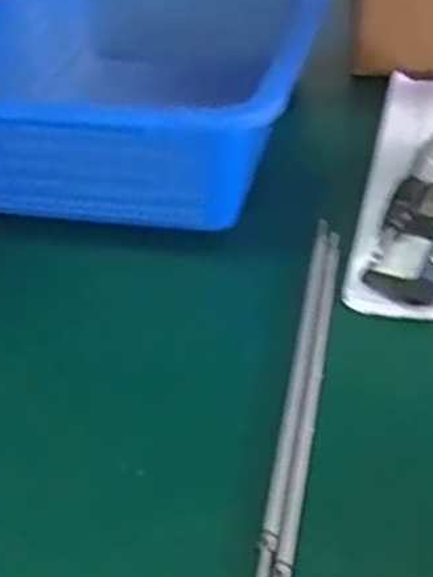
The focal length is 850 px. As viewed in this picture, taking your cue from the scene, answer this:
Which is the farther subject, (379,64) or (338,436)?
(379,64)

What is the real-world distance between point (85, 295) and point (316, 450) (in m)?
0.237

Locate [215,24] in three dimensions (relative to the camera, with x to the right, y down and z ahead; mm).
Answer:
(-1, -252, 808)

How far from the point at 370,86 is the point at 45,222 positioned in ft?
1.078

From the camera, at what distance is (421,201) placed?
0.562 metres

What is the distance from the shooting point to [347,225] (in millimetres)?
570

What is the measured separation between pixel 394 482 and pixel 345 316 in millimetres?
112

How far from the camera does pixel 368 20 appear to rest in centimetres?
71.3

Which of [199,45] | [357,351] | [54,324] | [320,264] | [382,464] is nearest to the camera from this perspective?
[382,464]

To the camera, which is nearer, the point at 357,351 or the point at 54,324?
the point at 357,351

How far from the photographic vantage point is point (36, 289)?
1.985ft

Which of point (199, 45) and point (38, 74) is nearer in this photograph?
point (38, 74)

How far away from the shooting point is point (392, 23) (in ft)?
2.334

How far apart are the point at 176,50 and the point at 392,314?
421mm

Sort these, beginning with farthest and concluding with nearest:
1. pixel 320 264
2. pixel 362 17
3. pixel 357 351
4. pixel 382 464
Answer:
pixel 362 17 > pixel 320 264 > pixel 357 351 > pixel 382 464

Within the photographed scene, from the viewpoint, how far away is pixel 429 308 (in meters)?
0.501

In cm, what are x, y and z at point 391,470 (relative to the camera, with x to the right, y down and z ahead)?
(8.7, 9.0, 43.1)

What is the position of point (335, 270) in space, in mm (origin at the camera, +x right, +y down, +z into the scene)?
(74, -12, 536)

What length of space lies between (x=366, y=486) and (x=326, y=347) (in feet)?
0.273

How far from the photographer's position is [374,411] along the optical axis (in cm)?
44.8

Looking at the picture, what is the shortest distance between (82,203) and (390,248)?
0.696 feet

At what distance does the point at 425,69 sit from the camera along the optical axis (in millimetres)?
727

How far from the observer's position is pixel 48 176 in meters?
0.568
